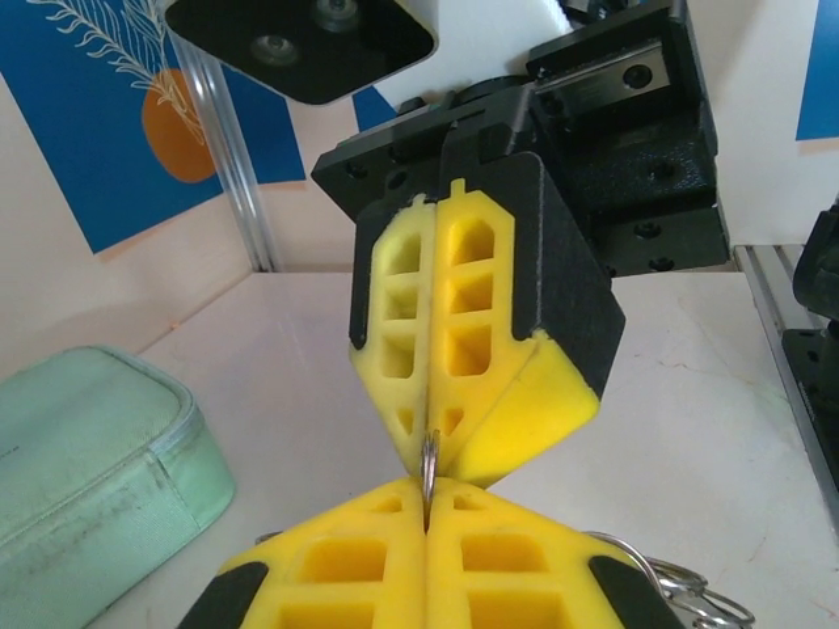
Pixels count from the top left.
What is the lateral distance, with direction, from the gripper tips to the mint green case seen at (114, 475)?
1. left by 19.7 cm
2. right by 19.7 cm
1
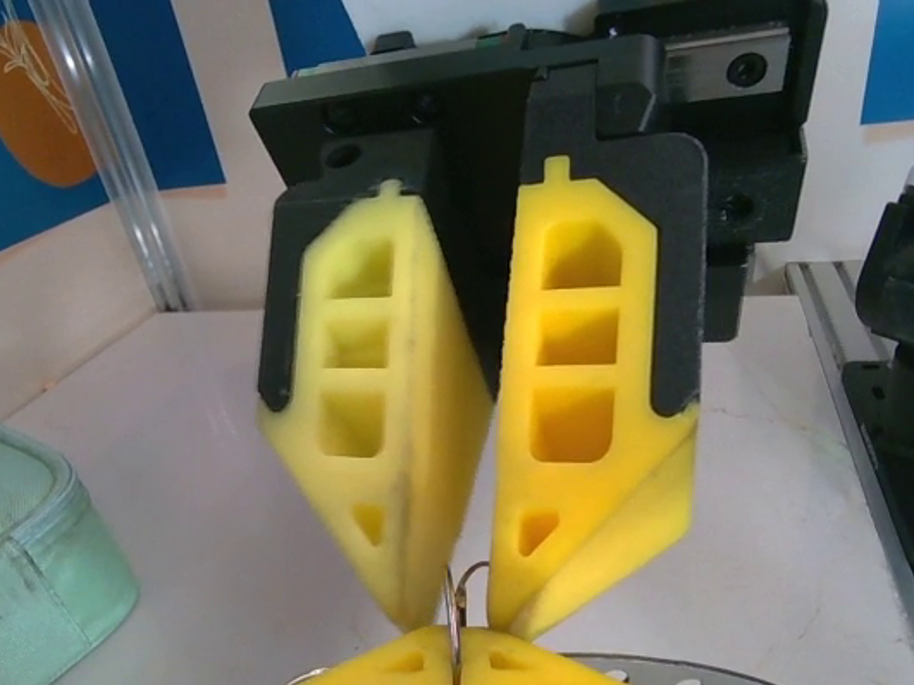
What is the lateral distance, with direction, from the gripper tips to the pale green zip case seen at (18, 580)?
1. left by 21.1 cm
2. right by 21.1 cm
1
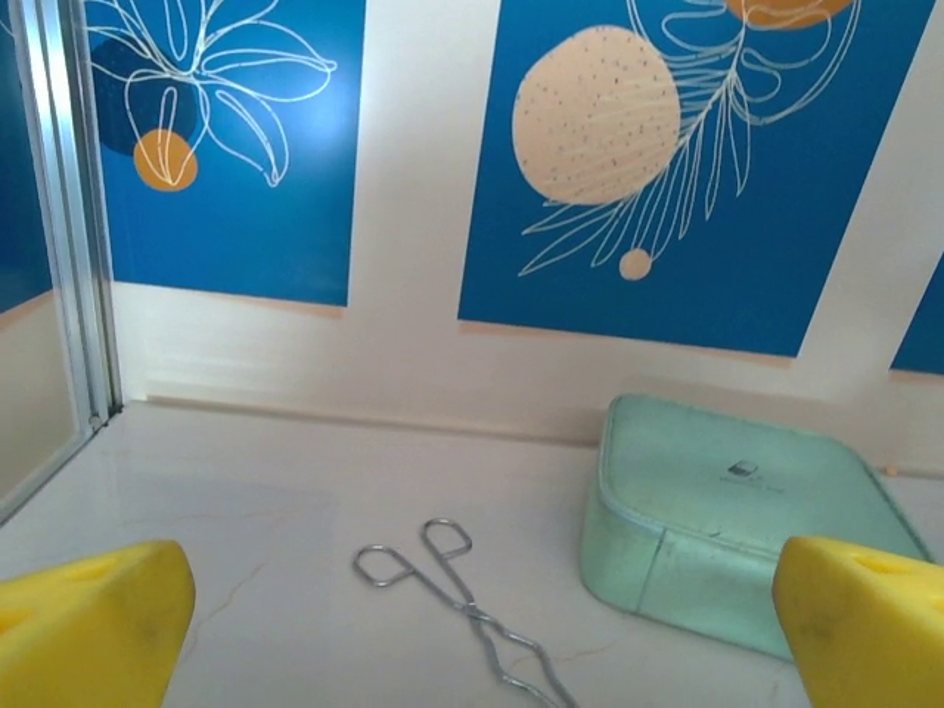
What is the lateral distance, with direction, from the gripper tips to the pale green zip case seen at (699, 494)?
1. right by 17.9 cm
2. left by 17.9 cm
1
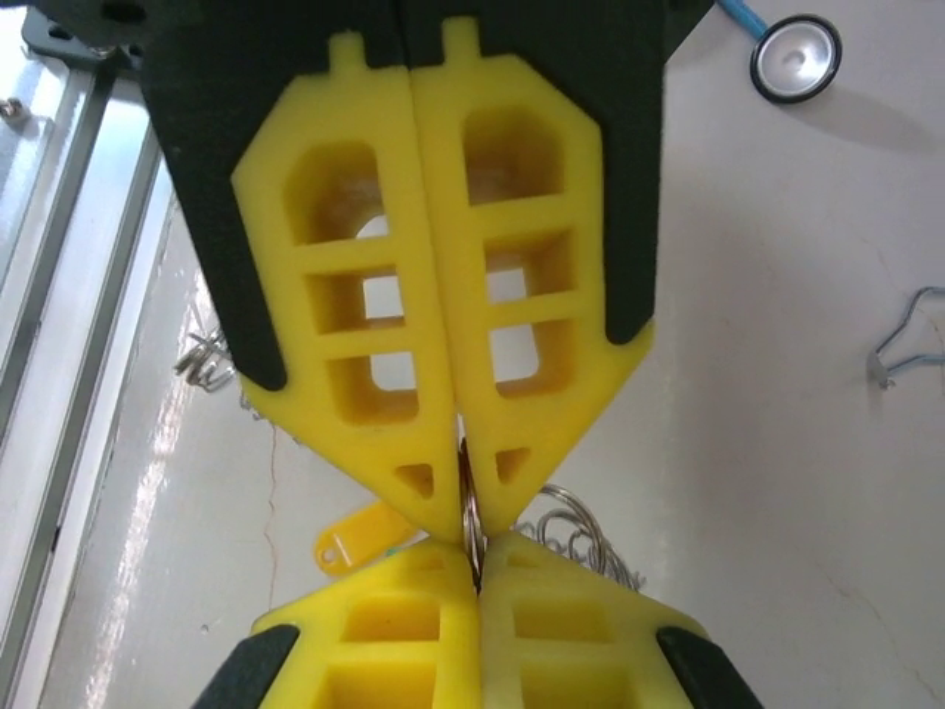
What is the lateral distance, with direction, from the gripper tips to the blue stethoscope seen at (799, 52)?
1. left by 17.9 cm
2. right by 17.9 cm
2
